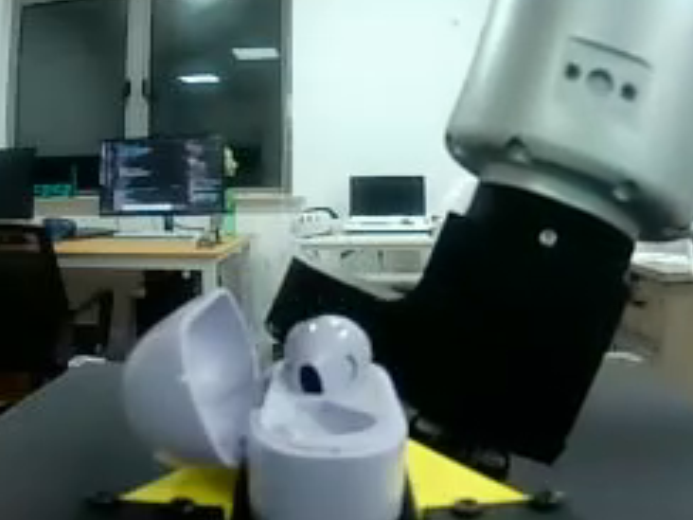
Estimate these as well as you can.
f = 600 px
- I'm about to grab the white earbud. How wide is it?
a: 0.015 m
b: 0.026 m
- a
- How far from the camera would you say the white earbud is?
a: 0.103 m
b: 0.052 m
- a
